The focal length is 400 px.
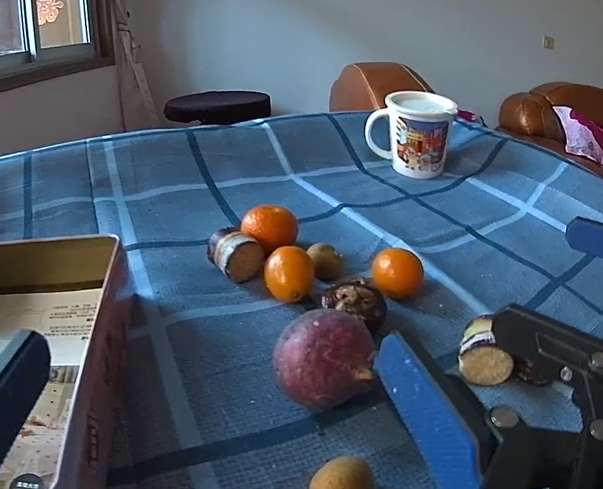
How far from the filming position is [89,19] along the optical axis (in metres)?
1.766

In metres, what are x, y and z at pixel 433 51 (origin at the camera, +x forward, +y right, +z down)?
(2.291, 0.920, -1.207)

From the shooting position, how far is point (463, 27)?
2.199 m

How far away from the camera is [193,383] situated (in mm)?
199

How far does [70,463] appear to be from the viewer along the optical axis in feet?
0.360

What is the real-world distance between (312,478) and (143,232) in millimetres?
265

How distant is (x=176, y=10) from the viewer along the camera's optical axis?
7.067ft

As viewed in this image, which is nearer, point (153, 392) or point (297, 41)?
point (153, 392)

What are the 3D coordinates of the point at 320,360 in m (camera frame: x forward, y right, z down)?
(0.176, 0.010, 0.052)

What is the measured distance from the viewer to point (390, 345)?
11.2 centimetres

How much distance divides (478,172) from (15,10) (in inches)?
75.15

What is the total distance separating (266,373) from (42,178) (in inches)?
13.55

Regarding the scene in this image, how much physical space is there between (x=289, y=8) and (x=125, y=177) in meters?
2.252

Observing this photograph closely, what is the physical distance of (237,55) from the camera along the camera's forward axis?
2322mm

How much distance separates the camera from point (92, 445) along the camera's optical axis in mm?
133

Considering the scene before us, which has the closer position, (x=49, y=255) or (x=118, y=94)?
(x=49, y=255)

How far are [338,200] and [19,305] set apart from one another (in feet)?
1.048

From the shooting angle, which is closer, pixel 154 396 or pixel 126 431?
pixel 126 431

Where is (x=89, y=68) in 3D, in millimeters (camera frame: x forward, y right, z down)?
(1774, -1103, -958)

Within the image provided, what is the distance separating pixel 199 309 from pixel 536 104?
257.0 centimetres

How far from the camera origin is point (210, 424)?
0.584 feet

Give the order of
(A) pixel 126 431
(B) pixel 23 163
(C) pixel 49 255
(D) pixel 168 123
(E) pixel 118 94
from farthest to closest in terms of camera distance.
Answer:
(D) pixel 168 123
(E) pixel 118 94
(B) pixel 23 163
(C) pixel 49 255
(A) pixel 126 431

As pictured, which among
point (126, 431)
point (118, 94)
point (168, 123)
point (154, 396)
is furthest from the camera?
point (168, 123)
